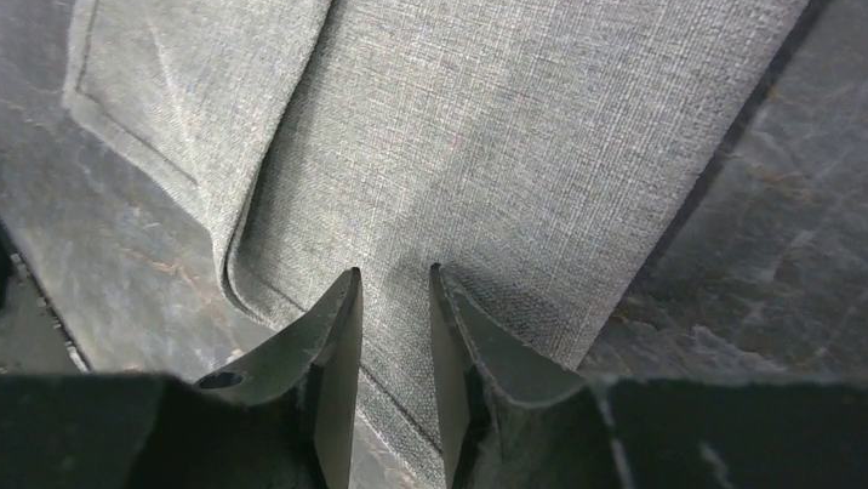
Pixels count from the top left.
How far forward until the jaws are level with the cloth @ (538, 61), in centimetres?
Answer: About 2.8 cm.
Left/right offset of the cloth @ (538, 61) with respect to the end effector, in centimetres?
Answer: 3.4 cm to the right.
